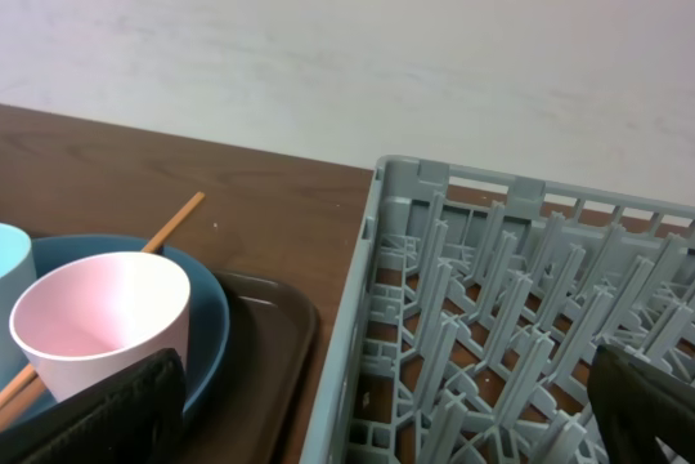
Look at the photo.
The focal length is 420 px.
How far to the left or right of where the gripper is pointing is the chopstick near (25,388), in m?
0.195 m to the left
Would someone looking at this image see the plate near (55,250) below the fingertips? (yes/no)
No
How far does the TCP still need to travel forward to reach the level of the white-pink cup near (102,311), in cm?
12.5 cm
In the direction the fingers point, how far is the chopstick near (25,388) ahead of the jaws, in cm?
9.8 cm
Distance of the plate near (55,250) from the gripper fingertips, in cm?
31.3 cm
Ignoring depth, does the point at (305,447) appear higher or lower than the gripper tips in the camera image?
Lower
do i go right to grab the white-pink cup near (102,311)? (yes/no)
No
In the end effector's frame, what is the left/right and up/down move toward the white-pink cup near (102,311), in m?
0.160 m to the left and 0.071 m down
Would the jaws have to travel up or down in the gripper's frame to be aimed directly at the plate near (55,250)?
Down
